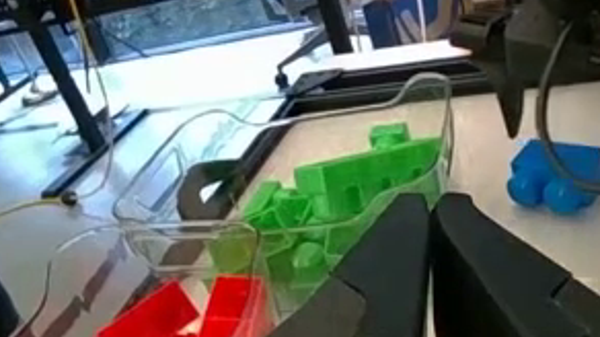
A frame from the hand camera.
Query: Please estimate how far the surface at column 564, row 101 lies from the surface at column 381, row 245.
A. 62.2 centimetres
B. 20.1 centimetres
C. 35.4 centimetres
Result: A. 62.2 centimetres
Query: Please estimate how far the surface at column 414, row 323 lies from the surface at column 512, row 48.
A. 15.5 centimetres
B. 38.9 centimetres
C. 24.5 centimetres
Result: B. 38.9 centimetres
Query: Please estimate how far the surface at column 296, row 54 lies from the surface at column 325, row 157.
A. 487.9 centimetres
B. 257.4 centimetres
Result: B. 257.4 centimetres
